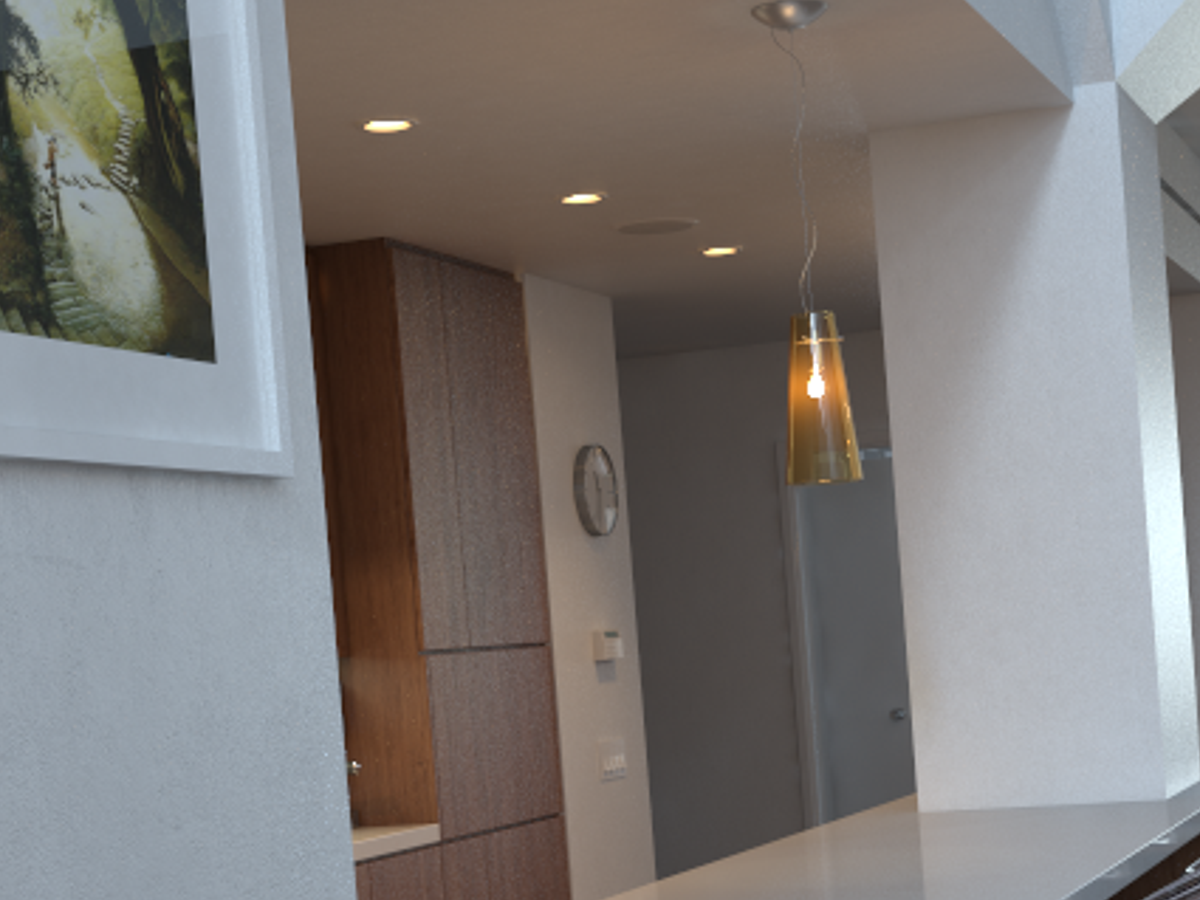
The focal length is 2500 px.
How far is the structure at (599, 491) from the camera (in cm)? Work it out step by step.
Opposite edges: (590, 444), (601, 537)
Real span ≈ 30.8 cm
Apparent span = √((601 − 590)² + (537 − 444)²) = 94 px
Depth = focal length × real span / apparent span = 2500 × 30.8 / 94 = 819.1 cm
